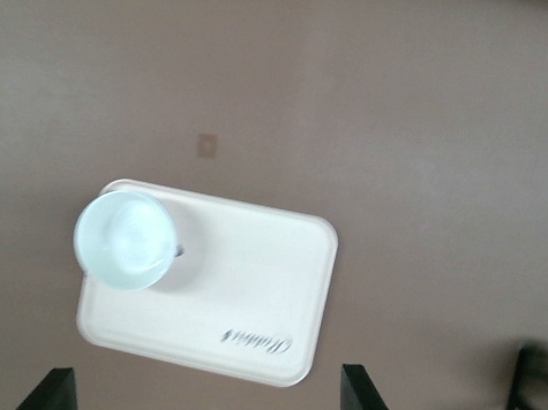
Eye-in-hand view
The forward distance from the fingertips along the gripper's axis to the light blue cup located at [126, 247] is 0.396 meters.
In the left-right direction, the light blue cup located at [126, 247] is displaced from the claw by 0.132 meters left.
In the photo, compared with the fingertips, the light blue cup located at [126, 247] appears higher.
